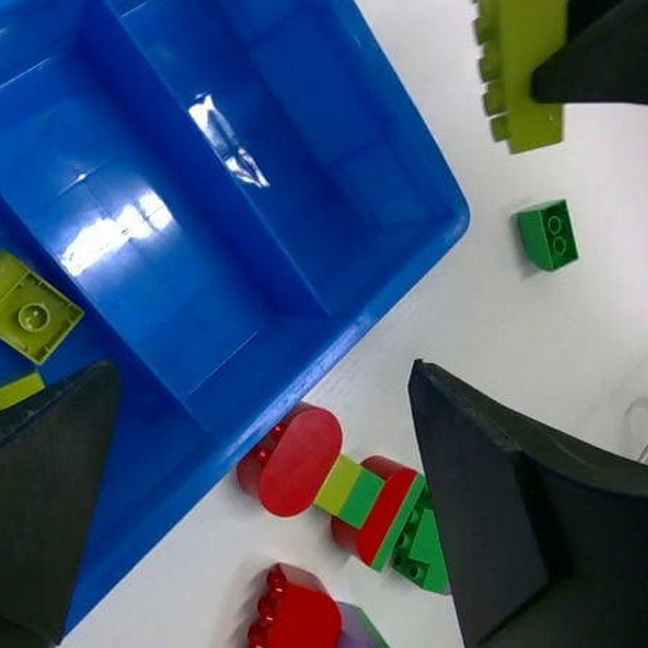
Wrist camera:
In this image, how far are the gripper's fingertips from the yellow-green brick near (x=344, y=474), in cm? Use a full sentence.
From the end effector fingertips to the yellow-green brick near (x=344, y=474) it is 19.5 cm.
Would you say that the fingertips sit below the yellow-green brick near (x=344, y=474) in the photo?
No.
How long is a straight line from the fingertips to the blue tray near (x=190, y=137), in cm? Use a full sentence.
The straight-line distance between the gripper tips and the blue tray is 15.0 cm.
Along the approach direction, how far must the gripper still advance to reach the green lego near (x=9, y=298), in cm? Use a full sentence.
Counting only the direction the gripper points, the green lego near (x=9, y=298) is ahead of the jaw tips by 8.1 cm.
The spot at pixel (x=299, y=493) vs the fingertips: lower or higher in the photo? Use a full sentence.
The spot at pixel (x=299, y=493) is lower in the photo.
